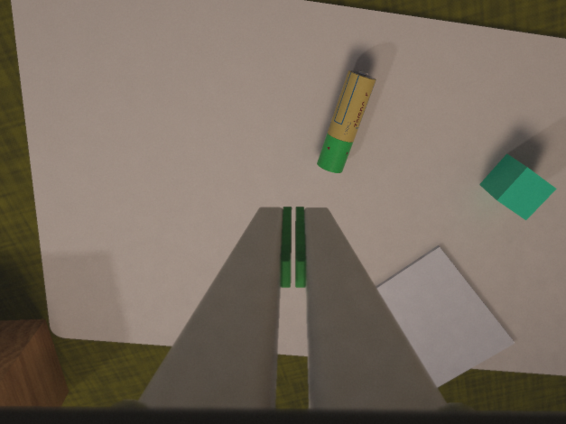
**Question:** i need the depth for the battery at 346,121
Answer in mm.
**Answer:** 216 millimetres

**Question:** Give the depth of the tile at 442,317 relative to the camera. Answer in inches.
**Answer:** 11.2 inches

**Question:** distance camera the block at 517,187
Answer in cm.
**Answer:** 22.5 centimetres

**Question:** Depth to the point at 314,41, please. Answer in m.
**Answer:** 0.213 metres

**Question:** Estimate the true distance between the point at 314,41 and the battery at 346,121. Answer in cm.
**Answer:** 4.1 centimetres

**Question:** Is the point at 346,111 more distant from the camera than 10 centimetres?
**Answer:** yes

